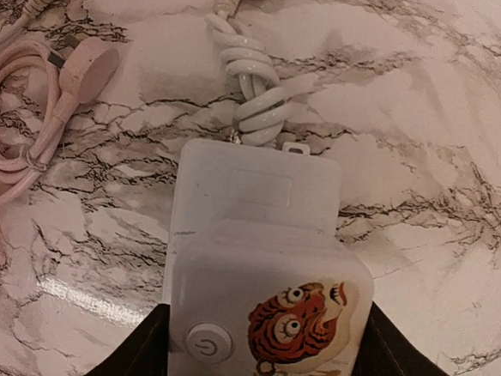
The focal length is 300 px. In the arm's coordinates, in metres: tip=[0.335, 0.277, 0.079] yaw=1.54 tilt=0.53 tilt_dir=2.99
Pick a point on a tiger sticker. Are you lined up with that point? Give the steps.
Tiger sticker: pixel (298, 324)
Where the gripper would land: (255, 317)
Offset right in the picture ≈ 0.010 m
Offset up in the picture ≈ 0.010 m, ignoring height (the point only appears below the landing spot because of the viewpoint)
Picture right, in the arm's axes = (cos(yaw), sin(yaw)) = (cos(1.54), sin(1.54)) = (0.031, 1.000)
Picture up, in the arm's axes = (-sin(yaw), cos(yaw)) = (-1.000, 0.031)
Move = offset right · picture right + offset up · picture up = 0.010 · (0.031, 1.000) + 0.010 · (-1.000, 0.031) = (-0.010, 0.010) m
Goal = tip + move = (0.335, 0.277) + (-0.010, 0.010) = (0.325, 0.287) m
Length of the move = √((-0.010)² + 0.010²) = 0.014 m
Lined up (within 0.02 m)? 0.014 < 0.02, so yes
